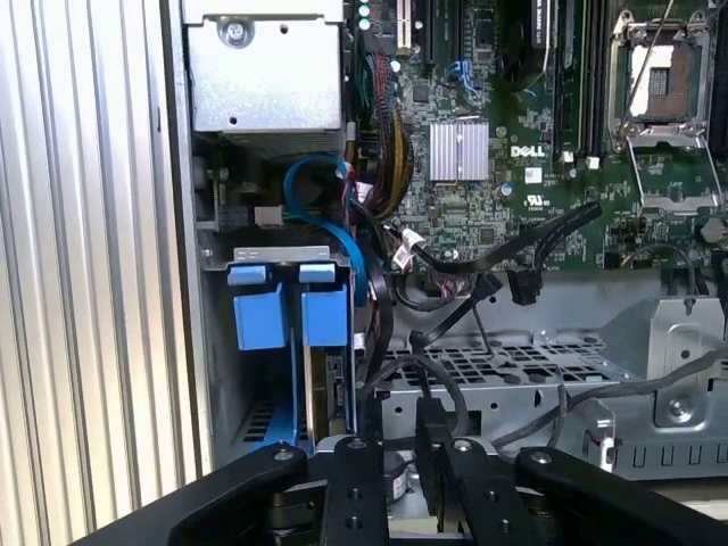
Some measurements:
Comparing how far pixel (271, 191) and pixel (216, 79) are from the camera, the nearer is pixel (216, 79).
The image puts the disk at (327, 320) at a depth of 211 mm.
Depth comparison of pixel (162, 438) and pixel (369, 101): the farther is pixel (162, 438).
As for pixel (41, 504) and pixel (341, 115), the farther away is pixel (41, 504).
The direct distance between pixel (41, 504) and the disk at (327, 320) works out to 349 mm.
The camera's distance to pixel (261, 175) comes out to 266 mm.
